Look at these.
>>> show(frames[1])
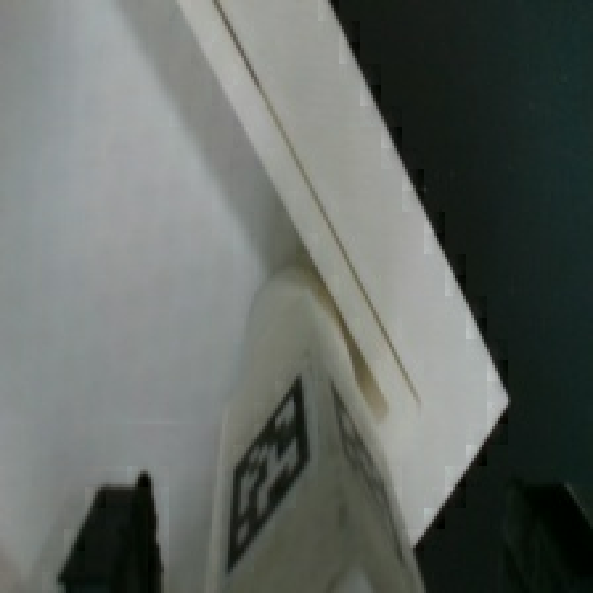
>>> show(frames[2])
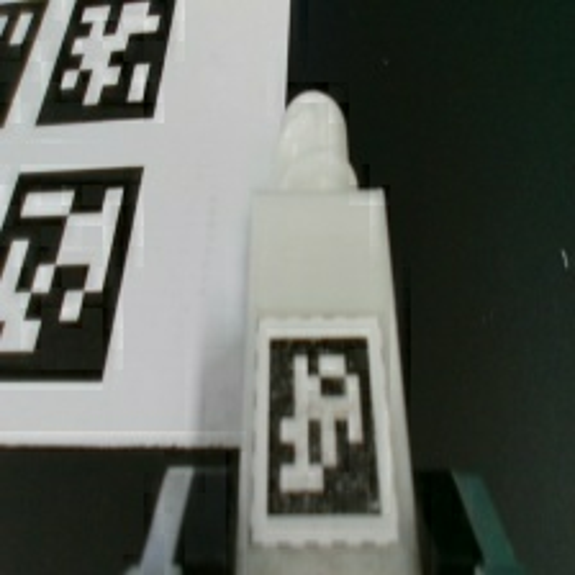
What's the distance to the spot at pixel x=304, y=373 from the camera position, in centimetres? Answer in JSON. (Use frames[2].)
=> {"estimate_cm": 7.3}
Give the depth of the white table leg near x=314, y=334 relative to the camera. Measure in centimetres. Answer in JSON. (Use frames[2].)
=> {"estimate_cm": 7.5}
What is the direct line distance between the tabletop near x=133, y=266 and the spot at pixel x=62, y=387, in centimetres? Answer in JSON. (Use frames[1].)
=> {"estimate_cm": 3.4}
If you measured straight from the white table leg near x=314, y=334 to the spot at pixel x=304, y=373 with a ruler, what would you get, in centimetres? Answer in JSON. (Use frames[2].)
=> {"estimate_cm": 0.5}
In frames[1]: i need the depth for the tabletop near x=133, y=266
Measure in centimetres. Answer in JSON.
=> {"estimate_cm": 13.6}
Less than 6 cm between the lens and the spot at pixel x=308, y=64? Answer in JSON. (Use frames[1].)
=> {"estimate": false}
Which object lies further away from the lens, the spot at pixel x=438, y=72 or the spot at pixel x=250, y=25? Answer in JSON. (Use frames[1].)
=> {"estimate": "spot at pixel x=438, y=72"}
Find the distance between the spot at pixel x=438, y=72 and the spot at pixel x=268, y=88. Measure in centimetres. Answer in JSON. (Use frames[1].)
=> {"estimate_cm": 6.2}
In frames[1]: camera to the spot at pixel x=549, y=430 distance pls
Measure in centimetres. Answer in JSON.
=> {"estimate_cm": 16.3}
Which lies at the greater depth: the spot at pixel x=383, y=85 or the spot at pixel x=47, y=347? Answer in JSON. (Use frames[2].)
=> {"estimate": "spot at pixel x=383, y=85"}
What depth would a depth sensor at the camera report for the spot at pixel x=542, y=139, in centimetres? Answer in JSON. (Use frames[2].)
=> {"estimate_cm": 13.4}
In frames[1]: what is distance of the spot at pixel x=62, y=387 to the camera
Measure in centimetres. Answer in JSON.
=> {"estimate_cm": 14.0}
